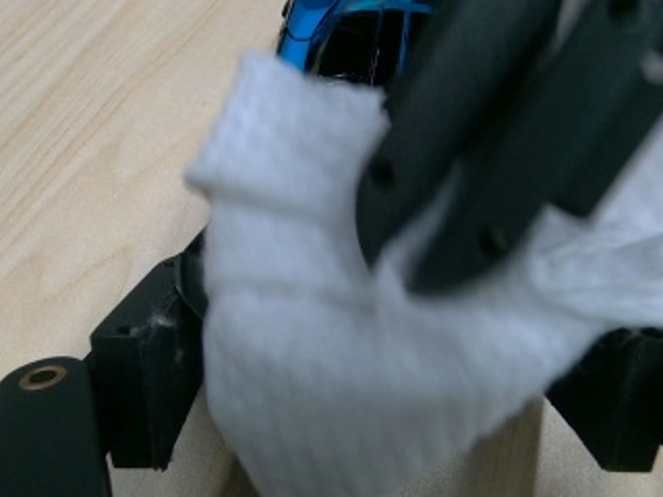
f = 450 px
> Need the farther of point [98, 268] and point [48, 85] from the camera.
Of the pair point [98, 268] and point [48, 85], the one farther out is point [48, 85].
> Between point [3, 168] and point [48, 85], what's the distance (cm)?
Straight-line distance, point [3, 168] to point [48, 85]: 3 centimeters.
> Give me the depth of point [579, 429]. Report lengths in cm.
The range from the camera to point [579, 429] is 7 centimeters.
